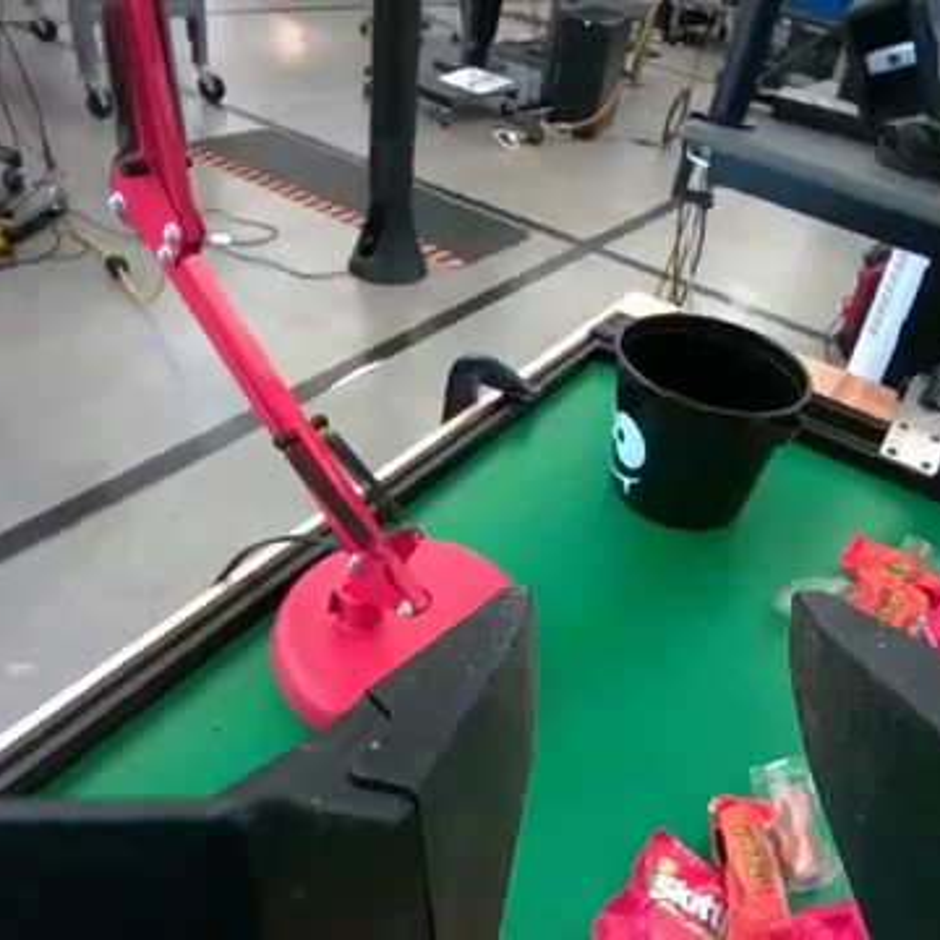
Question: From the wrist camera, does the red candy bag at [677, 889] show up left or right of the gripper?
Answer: right

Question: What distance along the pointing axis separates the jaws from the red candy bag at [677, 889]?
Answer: 21.6 cm

